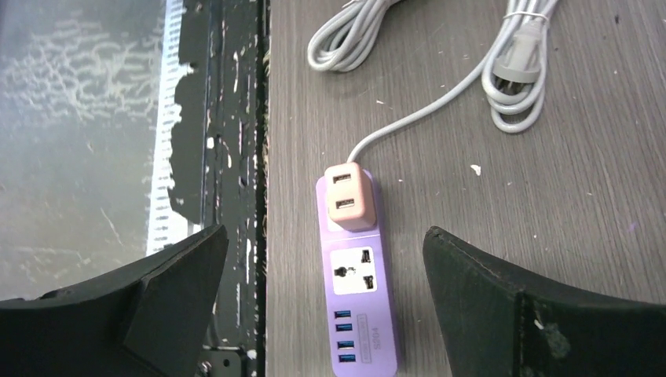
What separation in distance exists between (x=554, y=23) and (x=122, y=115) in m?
0.461

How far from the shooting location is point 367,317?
9.92 inches

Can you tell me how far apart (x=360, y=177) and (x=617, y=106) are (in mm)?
215

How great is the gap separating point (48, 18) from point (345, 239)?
55.8cm

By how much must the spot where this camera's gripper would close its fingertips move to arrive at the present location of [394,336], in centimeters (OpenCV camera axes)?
(5.1, 8.7, 9.9)

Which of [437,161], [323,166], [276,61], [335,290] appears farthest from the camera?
[276,61]

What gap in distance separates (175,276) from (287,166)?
9.29 inches

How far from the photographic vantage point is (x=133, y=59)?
0.421 metres

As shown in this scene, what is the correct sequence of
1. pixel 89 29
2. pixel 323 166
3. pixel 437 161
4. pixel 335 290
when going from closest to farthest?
pixel 335 290, pixel 437 161, pixel 323 166, pixel 89 29

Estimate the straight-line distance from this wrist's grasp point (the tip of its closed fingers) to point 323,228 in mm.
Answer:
128

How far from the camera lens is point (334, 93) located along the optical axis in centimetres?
33.6

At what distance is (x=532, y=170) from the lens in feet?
0.886

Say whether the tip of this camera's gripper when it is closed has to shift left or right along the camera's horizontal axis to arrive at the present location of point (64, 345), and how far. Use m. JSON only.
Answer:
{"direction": "left", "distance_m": 0.045}

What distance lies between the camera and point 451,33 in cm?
31.5

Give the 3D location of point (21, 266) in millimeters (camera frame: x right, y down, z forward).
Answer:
(-363, 87, 397)

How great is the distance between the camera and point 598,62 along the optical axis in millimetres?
273

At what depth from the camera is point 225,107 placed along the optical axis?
36.8 centimetres

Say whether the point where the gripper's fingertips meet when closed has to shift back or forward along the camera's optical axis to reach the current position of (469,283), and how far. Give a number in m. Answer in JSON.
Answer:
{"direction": "back", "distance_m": 0.051}

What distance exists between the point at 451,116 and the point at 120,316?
28.7 cm

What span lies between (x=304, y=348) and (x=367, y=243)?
11.0 cm

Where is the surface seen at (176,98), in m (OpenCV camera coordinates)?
(-0.175, -0.108, 0.387)

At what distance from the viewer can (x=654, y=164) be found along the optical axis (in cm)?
24.8

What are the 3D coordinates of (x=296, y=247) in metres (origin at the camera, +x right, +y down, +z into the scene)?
(-0.030, 0.050, 0.311)

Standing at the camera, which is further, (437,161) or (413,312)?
(437,161)

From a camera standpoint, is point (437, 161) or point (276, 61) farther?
point (276, 61)

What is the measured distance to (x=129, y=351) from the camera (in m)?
0.079

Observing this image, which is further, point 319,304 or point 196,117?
point 196,117
